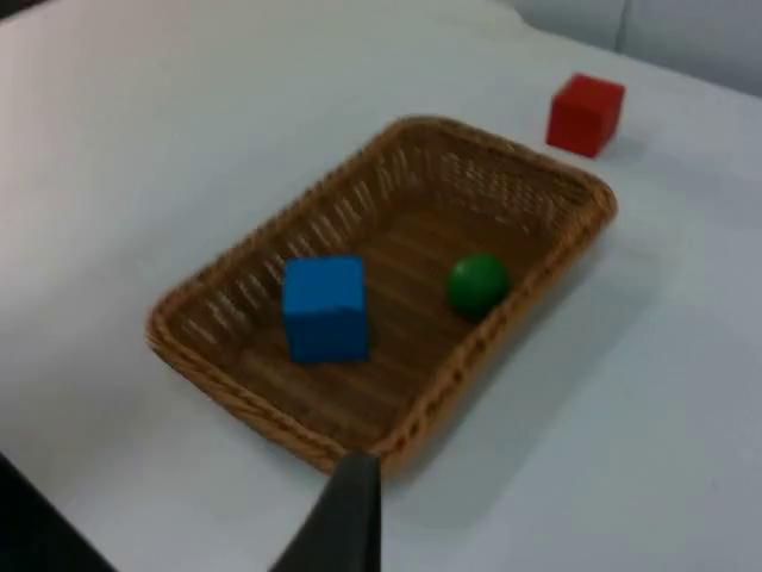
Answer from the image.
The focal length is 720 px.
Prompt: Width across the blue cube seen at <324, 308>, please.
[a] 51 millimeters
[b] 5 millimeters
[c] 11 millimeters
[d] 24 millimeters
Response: a

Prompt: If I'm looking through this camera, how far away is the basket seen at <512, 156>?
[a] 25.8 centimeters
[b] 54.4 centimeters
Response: b

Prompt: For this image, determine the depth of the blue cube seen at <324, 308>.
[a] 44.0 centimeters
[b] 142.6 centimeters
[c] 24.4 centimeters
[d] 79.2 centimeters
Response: a

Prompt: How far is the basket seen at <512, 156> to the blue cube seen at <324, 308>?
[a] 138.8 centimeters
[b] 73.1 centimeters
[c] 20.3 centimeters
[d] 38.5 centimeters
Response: c

